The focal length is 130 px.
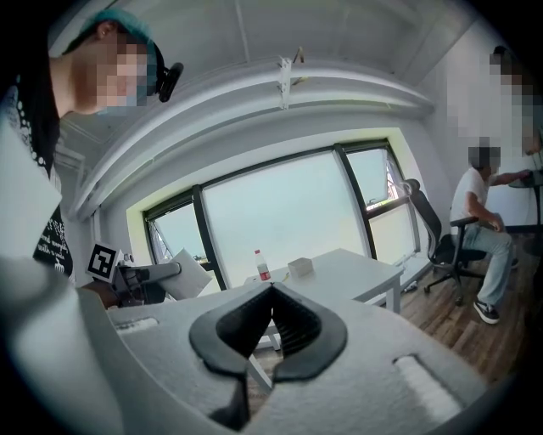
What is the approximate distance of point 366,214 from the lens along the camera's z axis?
120.3 cm

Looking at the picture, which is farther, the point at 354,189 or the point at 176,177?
the point at 354,189

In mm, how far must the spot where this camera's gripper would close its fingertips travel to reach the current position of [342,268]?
685

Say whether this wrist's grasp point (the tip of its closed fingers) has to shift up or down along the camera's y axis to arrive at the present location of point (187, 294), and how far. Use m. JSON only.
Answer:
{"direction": "down", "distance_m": 0.104}

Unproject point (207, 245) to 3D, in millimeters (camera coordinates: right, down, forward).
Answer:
(-678, 275, 1235)

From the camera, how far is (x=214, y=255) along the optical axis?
4.023ft

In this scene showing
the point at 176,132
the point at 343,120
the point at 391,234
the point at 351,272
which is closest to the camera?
the point at 351,272

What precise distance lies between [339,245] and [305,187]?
2.430ft

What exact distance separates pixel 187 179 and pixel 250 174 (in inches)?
26.05

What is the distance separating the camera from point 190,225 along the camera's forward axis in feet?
4.494

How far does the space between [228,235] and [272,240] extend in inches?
18.81

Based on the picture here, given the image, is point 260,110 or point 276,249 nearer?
point 260,110

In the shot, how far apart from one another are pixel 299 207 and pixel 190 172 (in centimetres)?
113.0

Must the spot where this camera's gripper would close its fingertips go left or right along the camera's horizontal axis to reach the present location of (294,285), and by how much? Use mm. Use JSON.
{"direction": "right", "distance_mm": 124}

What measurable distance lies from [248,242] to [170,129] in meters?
1.221

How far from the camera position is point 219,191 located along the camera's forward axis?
1366 mm

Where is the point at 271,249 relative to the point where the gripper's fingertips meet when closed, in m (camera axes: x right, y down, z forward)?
(-0.010, 0.266, 1.205)

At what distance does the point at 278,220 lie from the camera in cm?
132.7

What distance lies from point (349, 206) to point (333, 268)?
921mm

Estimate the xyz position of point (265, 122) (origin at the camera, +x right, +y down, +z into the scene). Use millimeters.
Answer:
(-62, -887, 1023)

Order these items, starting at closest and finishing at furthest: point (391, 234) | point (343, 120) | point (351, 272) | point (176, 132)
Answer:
point (351, 272) → point (176, 132) → point (343, 120) → point (391, 234)

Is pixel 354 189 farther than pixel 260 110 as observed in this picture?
Yes

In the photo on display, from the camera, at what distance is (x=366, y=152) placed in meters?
1.395

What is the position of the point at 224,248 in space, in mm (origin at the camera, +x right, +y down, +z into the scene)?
(-525, 324, 1326)

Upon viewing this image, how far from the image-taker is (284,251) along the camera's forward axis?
1.306 meters

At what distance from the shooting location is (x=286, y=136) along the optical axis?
3.328ft

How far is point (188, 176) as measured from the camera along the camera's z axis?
1.046 metres
